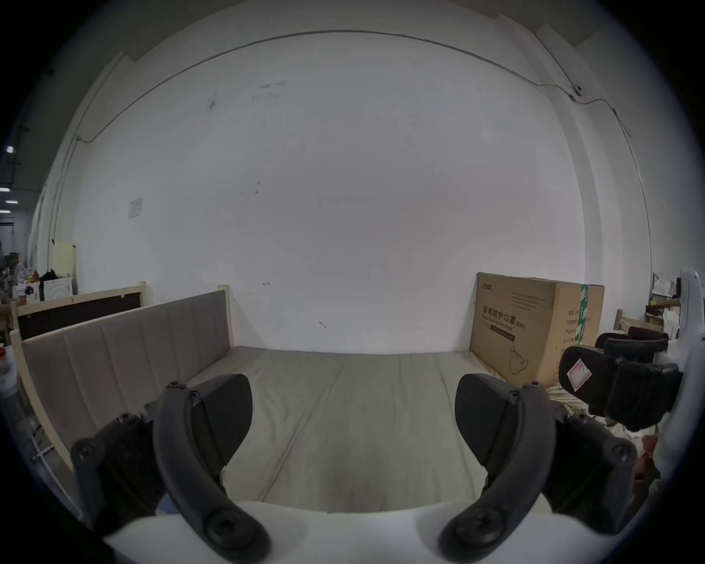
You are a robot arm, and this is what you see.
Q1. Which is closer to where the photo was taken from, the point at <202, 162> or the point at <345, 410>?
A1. The point at <345, 410>.

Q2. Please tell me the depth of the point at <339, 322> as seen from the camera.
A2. 1142 millimetres.

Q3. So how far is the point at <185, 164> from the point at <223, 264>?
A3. 881 millimetres.

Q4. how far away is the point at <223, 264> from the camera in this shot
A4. 1108 millimetres.

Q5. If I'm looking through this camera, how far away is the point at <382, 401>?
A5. 698 millimetres.

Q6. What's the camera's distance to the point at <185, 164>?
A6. 1036 millimetres.

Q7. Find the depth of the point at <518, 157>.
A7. 1020 millimetres.

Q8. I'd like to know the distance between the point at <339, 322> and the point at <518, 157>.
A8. 1728 millimetres.

